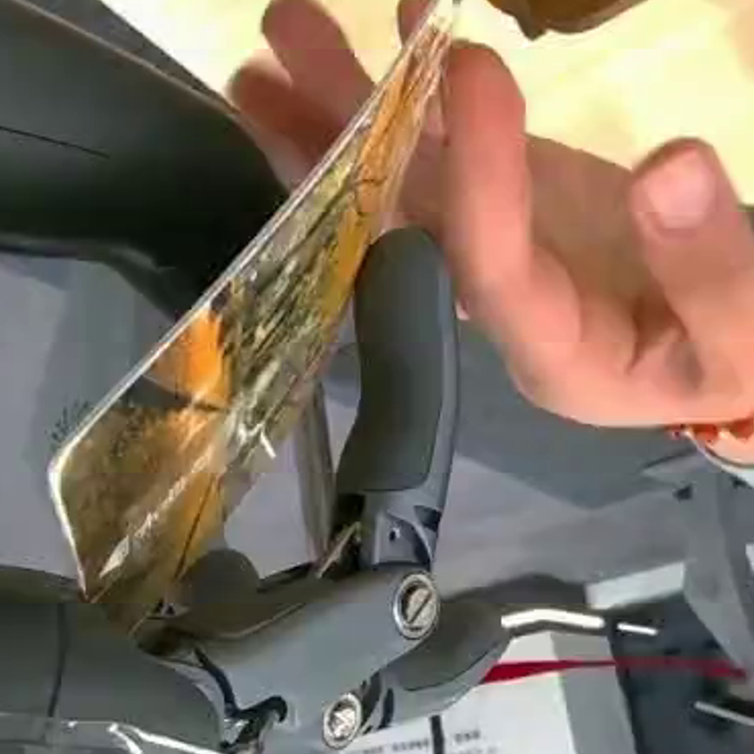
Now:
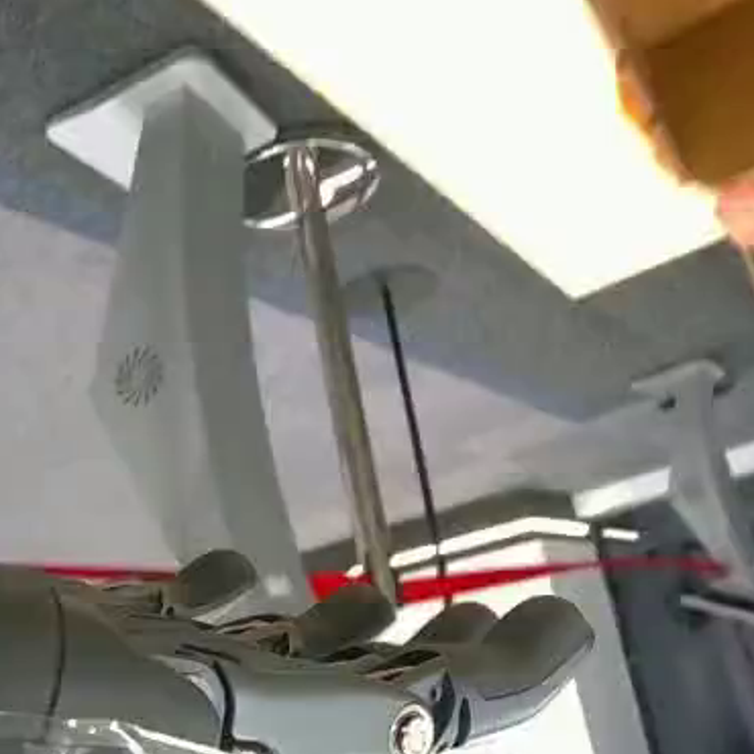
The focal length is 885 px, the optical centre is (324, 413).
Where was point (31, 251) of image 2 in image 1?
out of view
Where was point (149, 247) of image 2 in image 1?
[99, 292]
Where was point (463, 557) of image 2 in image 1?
hidden
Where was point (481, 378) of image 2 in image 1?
[485, 457]
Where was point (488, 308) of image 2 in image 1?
[490, 383]
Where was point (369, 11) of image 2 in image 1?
out of view
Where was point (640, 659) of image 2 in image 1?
out of view
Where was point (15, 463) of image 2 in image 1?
out of view
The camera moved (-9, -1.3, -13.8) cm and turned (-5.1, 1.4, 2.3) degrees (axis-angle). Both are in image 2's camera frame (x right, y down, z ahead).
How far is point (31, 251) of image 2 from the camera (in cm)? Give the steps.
In image 1: out of view, so can't triangulate
Depth by eye ≈ 190.8 cm
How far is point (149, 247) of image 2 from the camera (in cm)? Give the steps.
In image 1: (99, 292)
Lens distortion: small
Corrected for the turn = (99, 292) rotated by (5.1, -1.4, -2.3) degrees = (66, 219)
Parallax in x = 66 − 149 = -83 px
Pixels from centre = 66 − 324 = -258 px
Depth = (focal length × move right − pixels from centre × move ahead) ÷ parallax = (885 × (-9) − (-258) × (-13.8)) ÷ (-83) = (-7965 − 3560.4) ÷ (-83) = -11525.4 ÷ (-83) = 138.9 cm
